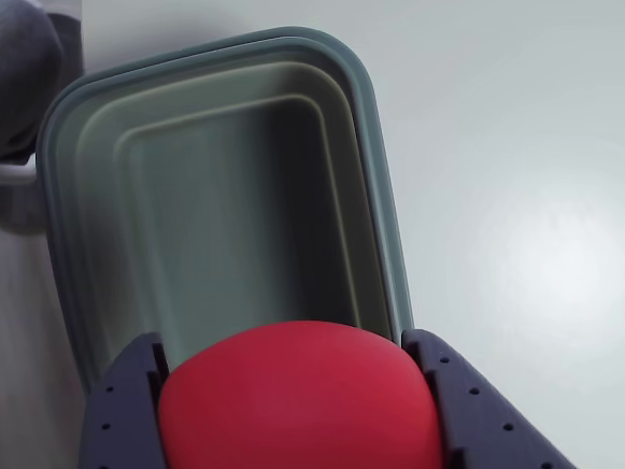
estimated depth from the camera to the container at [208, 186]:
0.238 m
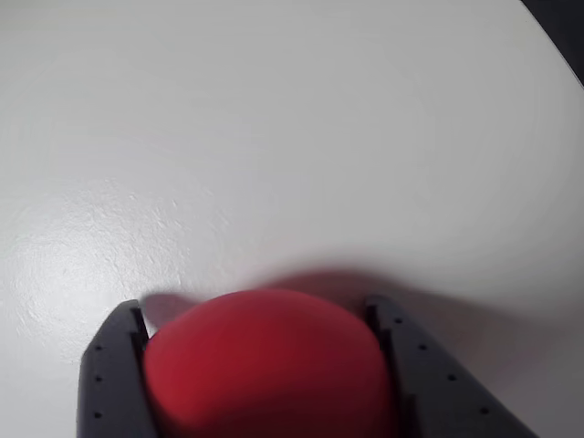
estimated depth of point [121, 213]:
0.119 m
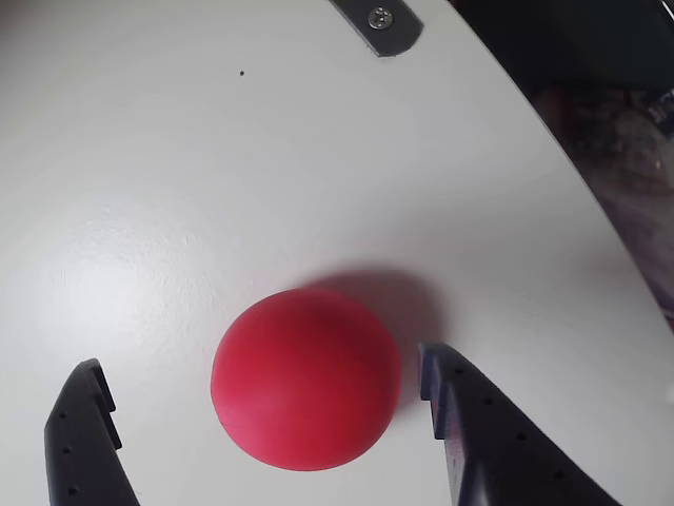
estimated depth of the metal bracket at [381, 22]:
0.188 m
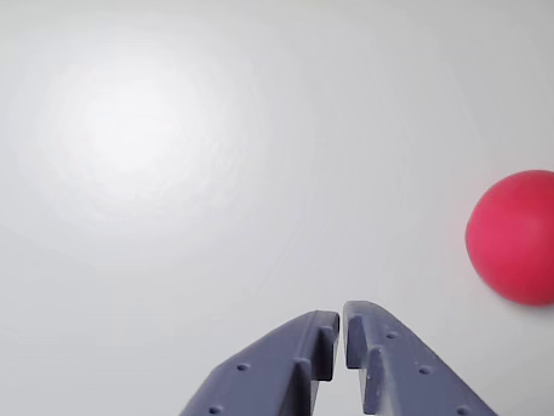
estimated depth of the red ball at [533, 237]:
0.248 m
